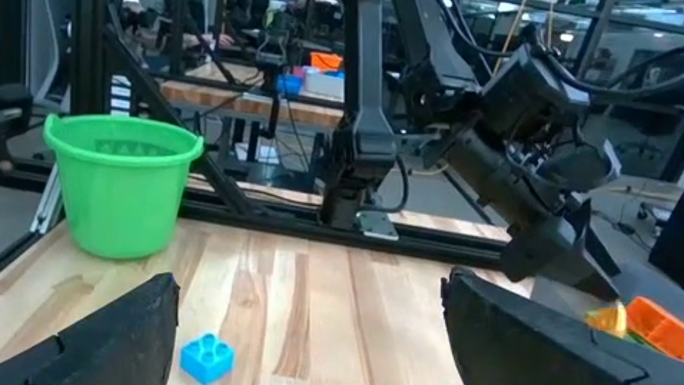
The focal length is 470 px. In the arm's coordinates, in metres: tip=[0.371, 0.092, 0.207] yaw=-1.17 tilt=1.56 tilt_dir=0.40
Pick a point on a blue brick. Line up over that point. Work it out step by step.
Blue brick: at (206, 358)
Spot straight below the gripper: below the image
Offset right in the image ≈ -0.043 m
Offset up in the image ≈ 0.213 m
Image right, in the arm's axes = (cos(yaw), sin(yaw)) = (cos(-1.17), sin(-1.17)) = (0.390, -0.921)
Image up, in the arm's axes = (-sin(yaw), cos(yaw)) = (0.921, 0.390)
Move = offset right * image right + offset up * image up = -0.043 * (0.390, -0.921) + 0.213 * (0.921, 0.390) = (0.179, 0.123) m
New position = tip + move = (0.371, 0.092) + (0.179, 0.123) = (0.550, 0.215) m
Distance to move = sqrt(0.179^2 + 0.123^2) = 0.217 m
Already lined up (within 0.02 m)? 0.217 >= 0.02, so no
